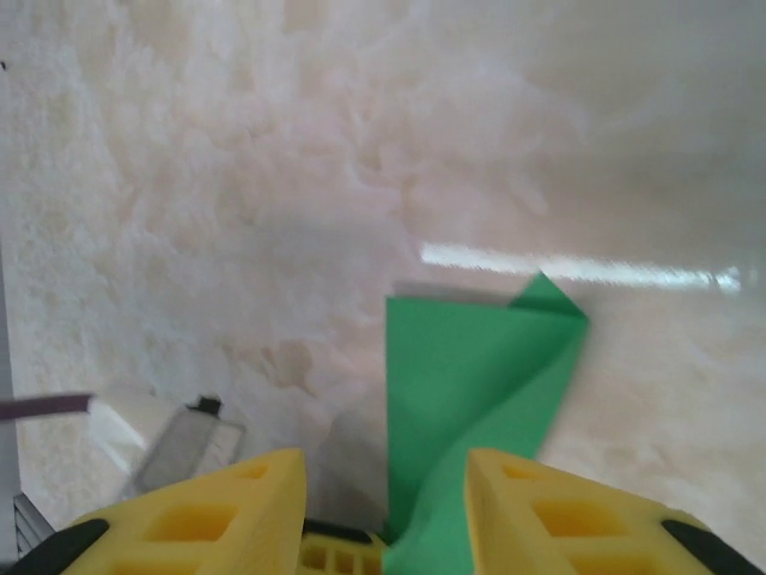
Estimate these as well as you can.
Prompt: Sighting down the gripper, is the paper @ (479, 371) within 2 centimeters of that line? (Y/N)
Response: N

Prompt: Estimate the distance from the camera to the paper @ (479, 371).
Response: 16.8 centimeters

